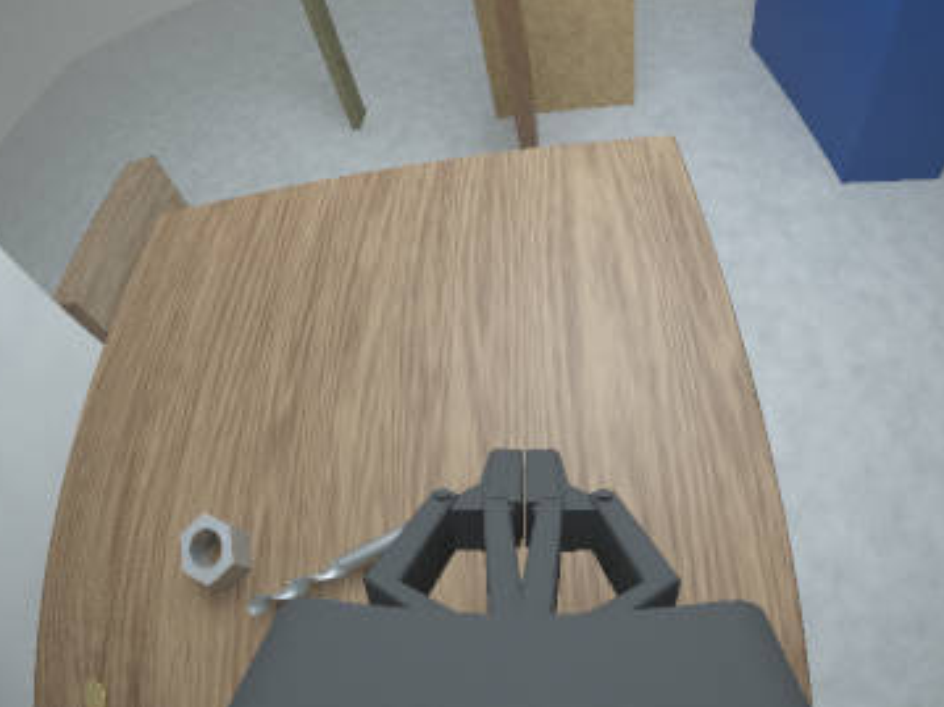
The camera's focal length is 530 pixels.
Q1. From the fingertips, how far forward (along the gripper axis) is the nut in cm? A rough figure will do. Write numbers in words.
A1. six centimetres

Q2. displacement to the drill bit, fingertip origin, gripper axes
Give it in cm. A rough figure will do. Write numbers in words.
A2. ten centimetres left, then ten centimetres down, then five centimetres forward

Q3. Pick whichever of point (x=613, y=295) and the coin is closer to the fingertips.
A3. point (x=613, y=295)

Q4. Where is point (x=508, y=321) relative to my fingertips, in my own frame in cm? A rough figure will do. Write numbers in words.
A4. one centimetre left, then one centimetre up, then sixteen centimetres forward

